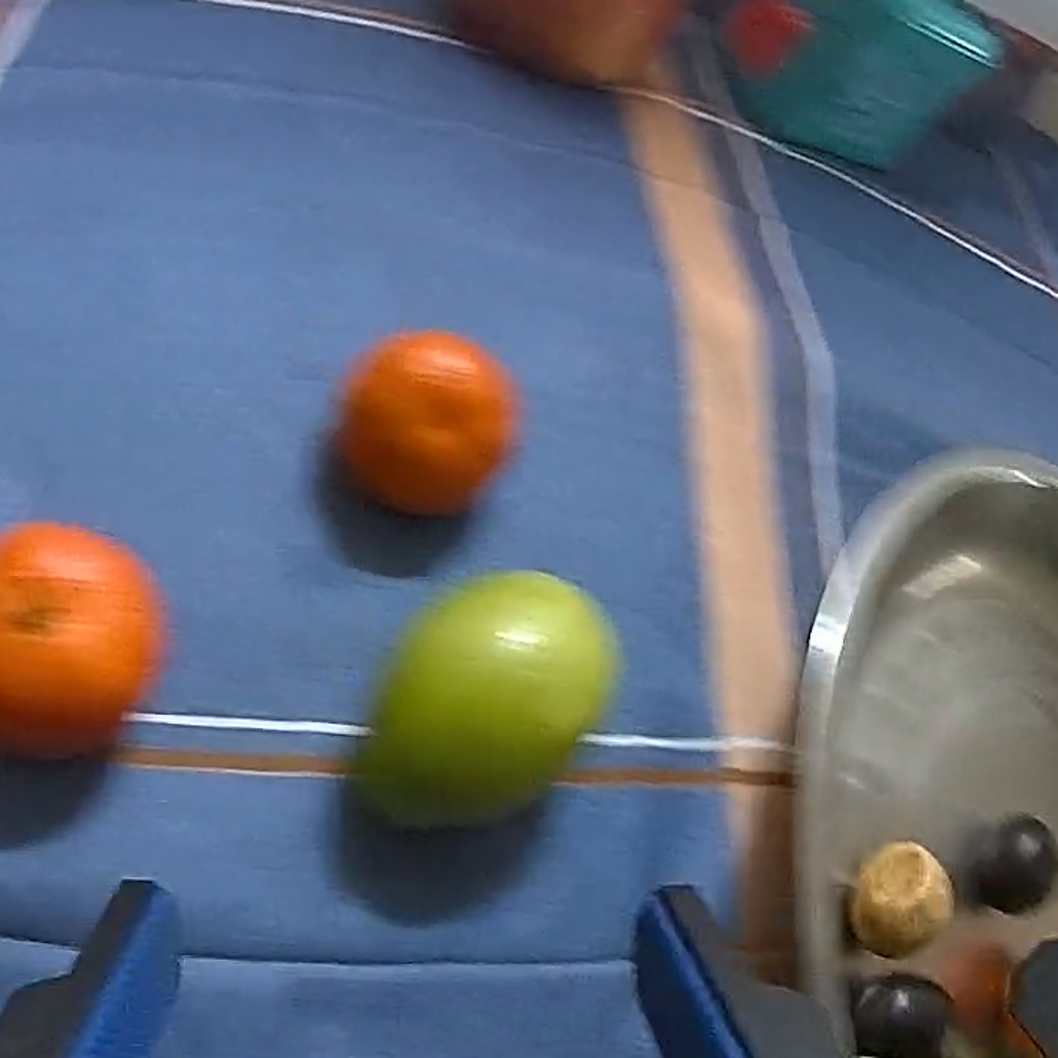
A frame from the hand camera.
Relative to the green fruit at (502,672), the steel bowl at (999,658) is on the right in the image.
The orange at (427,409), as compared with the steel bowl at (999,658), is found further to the left in the image.
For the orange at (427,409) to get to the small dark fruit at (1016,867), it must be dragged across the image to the right.
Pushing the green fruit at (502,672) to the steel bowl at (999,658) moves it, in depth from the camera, farther
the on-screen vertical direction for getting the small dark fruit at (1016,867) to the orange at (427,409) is up
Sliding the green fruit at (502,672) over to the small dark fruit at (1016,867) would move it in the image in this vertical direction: down.
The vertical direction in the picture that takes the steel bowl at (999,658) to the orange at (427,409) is up.
